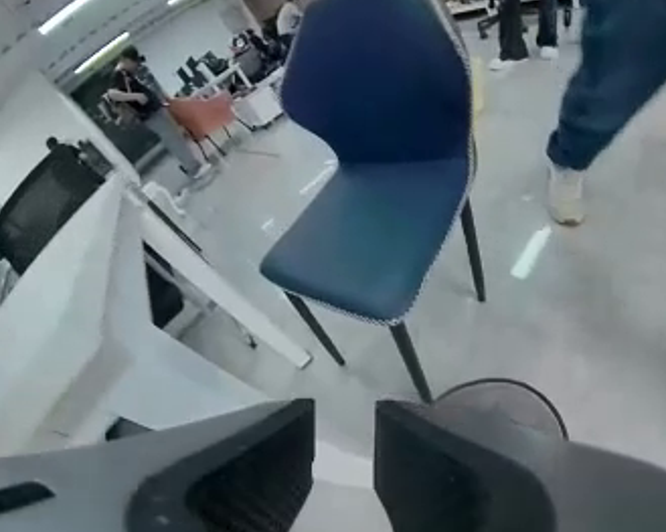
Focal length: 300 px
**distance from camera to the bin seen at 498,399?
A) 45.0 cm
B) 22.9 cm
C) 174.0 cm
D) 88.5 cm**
A

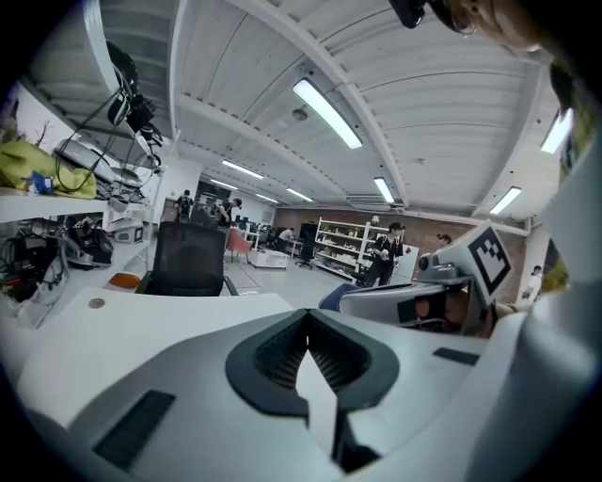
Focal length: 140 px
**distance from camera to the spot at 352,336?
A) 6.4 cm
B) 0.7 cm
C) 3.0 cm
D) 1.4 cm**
A

